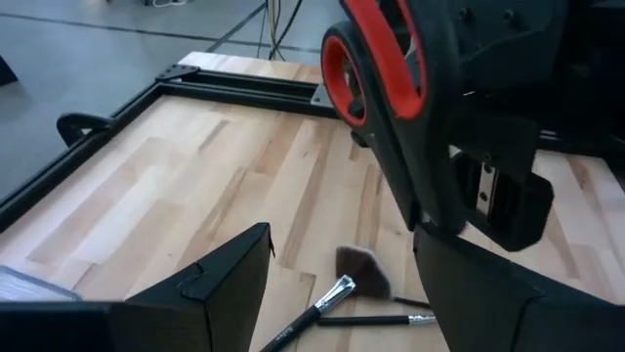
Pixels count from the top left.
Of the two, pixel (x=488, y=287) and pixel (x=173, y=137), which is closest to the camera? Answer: pixel (x=488, y=287)
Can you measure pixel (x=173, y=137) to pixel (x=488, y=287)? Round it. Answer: about 0.50m
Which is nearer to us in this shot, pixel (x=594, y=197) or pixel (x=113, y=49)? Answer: pixel (x=594, y=197)
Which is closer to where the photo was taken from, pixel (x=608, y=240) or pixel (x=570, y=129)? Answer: pixel (x=570, y=129)
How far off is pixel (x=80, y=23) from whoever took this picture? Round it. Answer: about 3.23m
